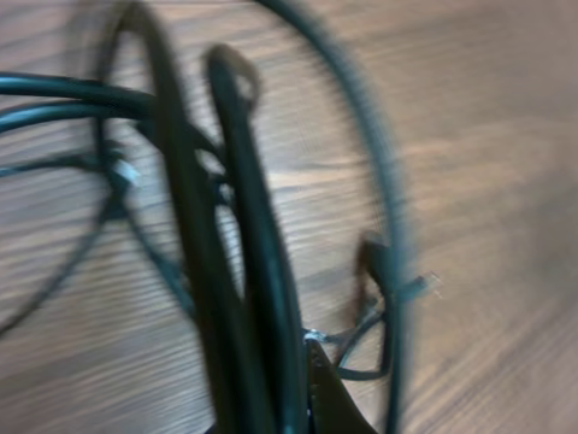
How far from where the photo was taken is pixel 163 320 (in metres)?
0.218

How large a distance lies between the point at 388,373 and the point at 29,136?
260 millimetres

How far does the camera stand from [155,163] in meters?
0.233

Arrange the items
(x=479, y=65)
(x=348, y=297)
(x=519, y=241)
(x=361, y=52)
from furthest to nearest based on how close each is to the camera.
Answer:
(x=479, y=65) → (x=519, y=241) → (x=361, y=52) → (x=348, y=297)

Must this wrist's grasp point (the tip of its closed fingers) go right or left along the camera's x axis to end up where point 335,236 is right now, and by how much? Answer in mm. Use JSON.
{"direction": "right", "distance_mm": 30}

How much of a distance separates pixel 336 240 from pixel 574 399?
0.258 metres

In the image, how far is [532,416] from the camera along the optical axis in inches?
11.90

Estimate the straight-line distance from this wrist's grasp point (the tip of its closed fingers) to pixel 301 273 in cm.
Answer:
15.8

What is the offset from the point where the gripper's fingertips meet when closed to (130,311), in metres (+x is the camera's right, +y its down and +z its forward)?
(-0.087, 0.017, 0.118)

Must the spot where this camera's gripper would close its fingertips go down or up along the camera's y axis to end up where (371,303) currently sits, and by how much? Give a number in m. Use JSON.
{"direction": "down", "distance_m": 0.025}

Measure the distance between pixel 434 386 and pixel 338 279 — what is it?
0.106 meters

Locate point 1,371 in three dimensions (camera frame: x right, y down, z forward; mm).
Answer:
(-137, 74, 189)

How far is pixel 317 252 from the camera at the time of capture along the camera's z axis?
0.852ft

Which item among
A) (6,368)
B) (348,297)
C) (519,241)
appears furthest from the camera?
(519,241)

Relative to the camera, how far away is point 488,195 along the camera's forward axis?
32.7 centimetres

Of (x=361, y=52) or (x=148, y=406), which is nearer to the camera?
(x=148, y=406)

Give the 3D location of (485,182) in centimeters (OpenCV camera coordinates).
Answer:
(16.8, -2.9, 32.9)

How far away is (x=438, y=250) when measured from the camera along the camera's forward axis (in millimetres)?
297

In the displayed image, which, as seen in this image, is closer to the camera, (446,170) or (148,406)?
(148,406)

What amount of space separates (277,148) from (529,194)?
0.241 metres

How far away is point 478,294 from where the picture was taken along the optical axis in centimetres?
30.4

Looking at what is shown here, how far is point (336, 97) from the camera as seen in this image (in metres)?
0.288

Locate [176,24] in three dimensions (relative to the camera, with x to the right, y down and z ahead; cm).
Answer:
(-7.3, -12.4, 25.3)

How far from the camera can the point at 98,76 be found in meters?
0.230

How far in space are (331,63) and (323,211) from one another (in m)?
0.115

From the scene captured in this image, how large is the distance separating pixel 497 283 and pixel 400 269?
3.82 inches

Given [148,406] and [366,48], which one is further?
[366,48]
